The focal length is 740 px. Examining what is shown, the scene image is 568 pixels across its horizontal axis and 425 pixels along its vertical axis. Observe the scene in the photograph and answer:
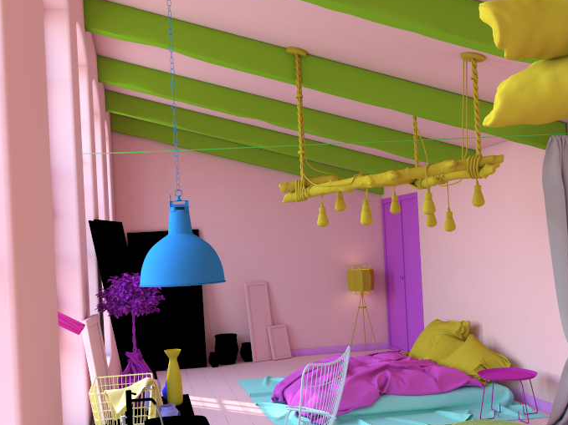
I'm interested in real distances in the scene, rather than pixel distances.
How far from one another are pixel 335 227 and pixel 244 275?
1.76 m

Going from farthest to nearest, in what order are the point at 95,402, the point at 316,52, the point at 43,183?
the point at 316,52, the point at 95,402, the point at 43,183

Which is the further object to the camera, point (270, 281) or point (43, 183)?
point (270, 281)

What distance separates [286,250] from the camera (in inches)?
489

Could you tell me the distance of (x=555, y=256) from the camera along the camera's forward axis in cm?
692

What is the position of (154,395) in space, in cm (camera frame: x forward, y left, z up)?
(427, 75, -106)

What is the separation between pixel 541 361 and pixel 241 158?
20.0ft

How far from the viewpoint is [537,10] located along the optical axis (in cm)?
107

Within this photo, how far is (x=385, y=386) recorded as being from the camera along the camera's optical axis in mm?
8026

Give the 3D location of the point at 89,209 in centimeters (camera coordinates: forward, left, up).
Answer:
(659, 173, 3)

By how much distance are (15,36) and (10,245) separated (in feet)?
2.45

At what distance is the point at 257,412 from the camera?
27.3ft

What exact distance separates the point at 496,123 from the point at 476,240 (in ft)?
27.4

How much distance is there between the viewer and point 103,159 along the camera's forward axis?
8.72 meters

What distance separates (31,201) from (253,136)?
25.9ft

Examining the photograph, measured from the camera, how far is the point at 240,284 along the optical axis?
1225 cm

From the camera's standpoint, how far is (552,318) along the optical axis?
7578 mm

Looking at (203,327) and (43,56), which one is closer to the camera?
(43,56)

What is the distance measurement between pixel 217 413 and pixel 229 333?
3.72 meters

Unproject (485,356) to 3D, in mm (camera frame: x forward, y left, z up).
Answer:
(8386, -2287, -1633)

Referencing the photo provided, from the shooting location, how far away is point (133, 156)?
12.0 m

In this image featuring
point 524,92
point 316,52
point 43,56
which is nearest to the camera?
point 524,92

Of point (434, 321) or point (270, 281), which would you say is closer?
point (434, 321)
